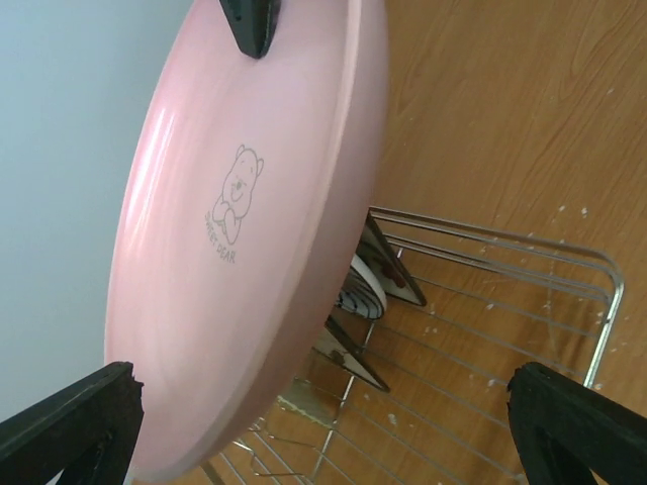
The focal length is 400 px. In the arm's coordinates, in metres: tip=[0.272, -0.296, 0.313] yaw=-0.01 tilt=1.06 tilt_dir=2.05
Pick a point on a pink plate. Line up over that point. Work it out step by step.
Pink plate: at (250, 182)
Where the gripper would land: (577, 419)
Error right in the image ≈ -0.045 m
Error up in the image ≈ 0.083 m
Image right, in the arm's axes = (cos(yaw), sin(yaw)) = (cos(-0.01), sin(-0.01)) = (1.000, -0.010)
Image up, in the arm's axes = (-sin(yaw), cos(yaw)) = (0.010, 1.000)
Move = error right × image right + error up × image up = -0.045 × (1.000, -0.010) + 0.083 × (0.010, 1.000) = (-0.044, 0.083) m
Target = tip + move = (0.272, -0.296) + (-0.044, 0.083) = (0.228, -0.213) m
Distance to move = √((-0.044)² + 0.083²) = 0.094 m
Lined up before moving (within 0.02 m)? 0.094 ≥ 0.02, so no
